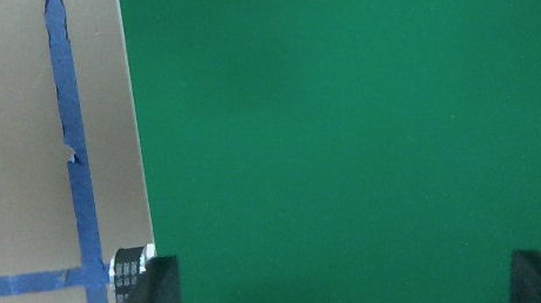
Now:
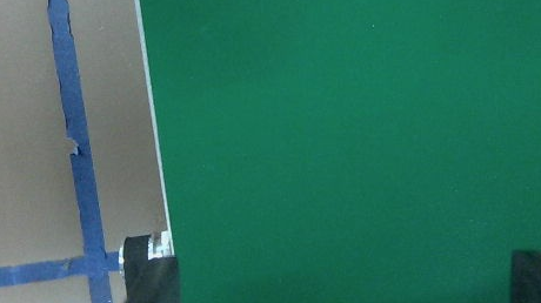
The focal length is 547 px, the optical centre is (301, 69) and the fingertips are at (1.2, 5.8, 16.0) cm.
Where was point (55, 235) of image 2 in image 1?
[53, 245]
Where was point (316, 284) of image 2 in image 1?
[317, 297]
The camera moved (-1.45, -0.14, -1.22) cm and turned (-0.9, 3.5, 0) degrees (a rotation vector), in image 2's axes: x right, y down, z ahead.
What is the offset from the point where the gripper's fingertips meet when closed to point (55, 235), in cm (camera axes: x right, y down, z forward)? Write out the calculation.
Same point in image 1: (53, 245)
Lens distortion: small
Corrected for the turn = (53, 245) rotated by (0.9, -3.5, 0) degrees = (13, 241)
Disparity in x = 13 - 55 = -42 px
Pixels from centre = 13 - 301 = -288 px
Depth = (focal length × move right - pixels from centre × move ahead) / disparity = (547 × (-1.45) - (-288) × (-1.22)) / (-42) = (-793.15 - 351.36) / (-42) = -1144.51 / (-42) = 27.3 cm
Right of the camera = (x - centre x) × depth / focal length = (55 - 301) × 27.3 / 547 = -12.3 cm
Down from the camera = (y - centre y) × depth / focal length = (235 - 69) × 27.3 / 547 = 8.3 cm
From the fingertips = (right, down, depth) - fingertips = (-12.3, 8.3, 27.3) - (1.2, 5.8, 16.0) = (-13.5, 2.5, 11.3) cm
Would the fingertips close on that exact spot? no
